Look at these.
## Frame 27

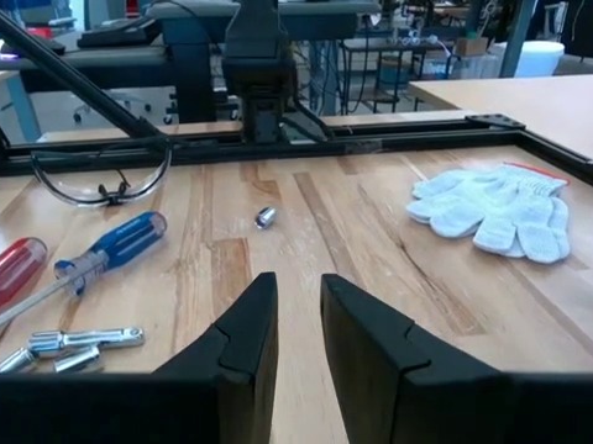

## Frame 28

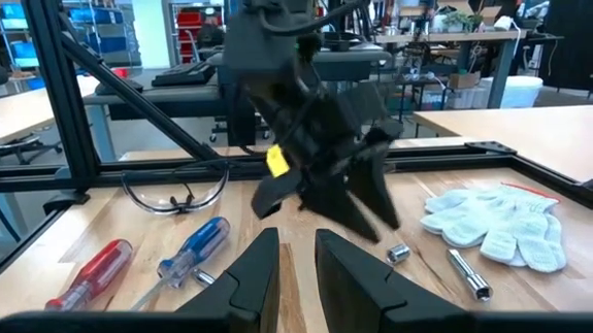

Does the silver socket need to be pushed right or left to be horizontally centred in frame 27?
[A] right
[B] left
[A]
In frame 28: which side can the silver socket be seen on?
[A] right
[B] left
[A]
